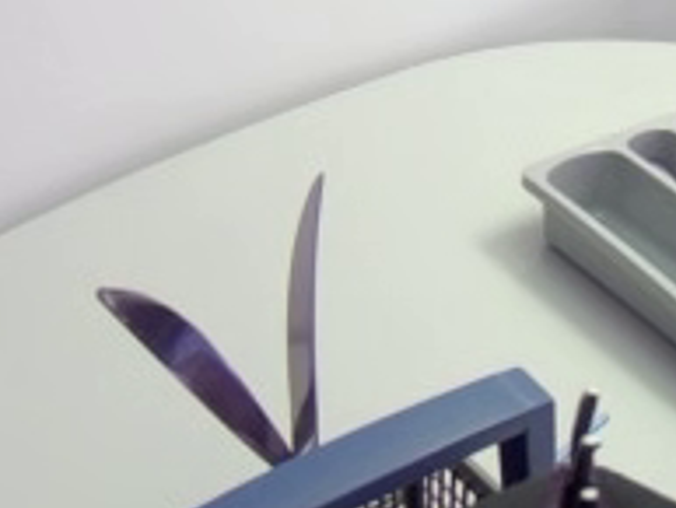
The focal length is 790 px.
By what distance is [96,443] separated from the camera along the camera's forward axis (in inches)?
18.58

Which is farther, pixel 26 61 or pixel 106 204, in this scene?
pixel 106 204

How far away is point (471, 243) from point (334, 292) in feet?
0.366

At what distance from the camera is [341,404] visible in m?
0.480

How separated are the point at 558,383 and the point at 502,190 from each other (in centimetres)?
20.9

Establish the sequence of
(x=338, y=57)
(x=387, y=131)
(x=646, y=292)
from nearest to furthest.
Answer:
(x=646, y=292) → (x=387, y=131) → (x=338, y=57)

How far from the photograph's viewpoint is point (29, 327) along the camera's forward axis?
1.822 feet

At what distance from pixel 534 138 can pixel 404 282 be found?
226mm

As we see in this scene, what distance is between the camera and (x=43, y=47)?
0.608 metres

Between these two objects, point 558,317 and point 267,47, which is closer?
point 558,317

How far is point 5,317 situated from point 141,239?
4.93 inches

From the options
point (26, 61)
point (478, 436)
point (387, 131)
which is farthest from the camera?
point (387, 131)

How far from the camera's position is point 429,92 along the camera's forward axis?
76.9cm

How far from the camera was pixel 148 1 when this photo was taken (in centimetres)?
64.1

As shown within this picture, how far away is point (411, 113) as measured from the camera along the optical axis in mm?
737

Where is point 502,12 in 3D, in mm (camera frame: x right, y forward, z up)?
(177, 867, 278)

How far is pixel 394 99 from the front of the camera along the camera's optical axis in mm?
761

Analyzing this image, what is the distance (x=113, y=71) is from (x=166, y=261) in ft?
0.593

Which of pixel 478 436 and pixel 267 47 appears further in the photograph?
pixel 267 47

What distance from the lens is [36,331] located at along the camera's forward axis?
55.2 centimetres

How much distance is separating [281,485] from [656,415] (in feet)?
1.112

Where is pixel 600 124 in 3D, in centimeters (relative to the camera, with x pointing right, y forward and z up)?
(24.2, 71.0, 12.5)

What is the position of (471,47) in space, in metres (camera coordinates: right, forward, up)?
(0.142, 0.872, 0.235)
